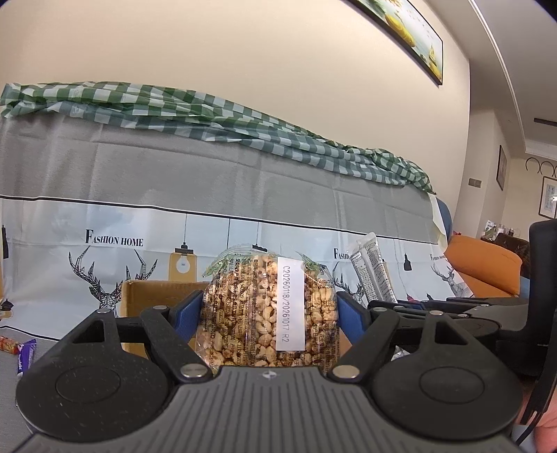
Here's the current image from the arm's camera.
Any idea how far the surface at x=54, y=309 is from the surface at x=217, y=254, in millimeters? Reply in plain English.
A straight line from the surface at x=54, y=309 to the surface at x=217, y=254 would be 370 millimeters long.
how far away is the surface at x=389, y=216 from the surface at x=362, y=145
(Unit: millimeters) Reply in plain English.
From the surface at x=362, y=145 to the surface at x=389, y=216 it is 322 millimeters.
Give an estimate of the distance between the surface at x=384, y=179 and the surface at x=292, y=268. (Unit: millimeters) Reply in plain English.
The direct distance between the surface at x=384, y=179 and the surface at x=292, y=268 works out to 878 millimeters.
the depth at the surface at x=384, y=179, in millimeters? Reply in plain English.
The z-distance from the camera to the surface at x=384, y=179 is 876 millimeters.
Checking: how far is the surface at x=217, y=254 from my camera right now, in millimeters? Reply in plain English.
The z-distance from the camera to the surface at x=217, y=254 is 559 millimeters.
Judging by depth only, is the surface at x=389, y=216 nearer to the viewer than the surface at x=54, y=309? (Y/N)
N
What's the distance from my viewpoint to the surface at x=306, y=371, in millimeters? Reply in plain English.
The camera sees the surface at x=306, y=371 at a depth of 62 millimeters.
